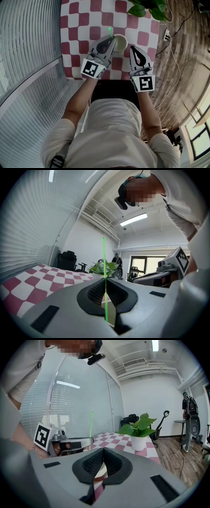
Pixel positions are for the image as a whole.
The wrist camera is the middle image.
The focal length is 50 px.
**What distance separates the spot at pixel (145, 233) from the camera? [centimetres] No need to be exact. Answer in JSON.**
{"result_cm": 232}

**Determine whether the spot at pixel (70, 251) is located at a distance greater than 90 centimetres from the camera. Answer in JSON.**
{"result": true}

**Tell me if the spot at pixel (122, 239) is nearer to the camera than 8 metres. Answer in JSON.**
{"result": true}

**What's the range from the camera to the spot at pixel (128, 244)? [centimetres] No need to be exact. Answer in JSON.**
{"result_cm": 298}

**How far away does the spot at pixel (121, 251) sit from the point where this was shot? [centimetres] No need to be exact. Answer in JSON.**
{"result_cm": 310}

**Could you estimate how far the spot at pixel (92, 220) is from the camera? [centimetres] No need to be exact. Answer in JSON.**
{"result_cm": 204}

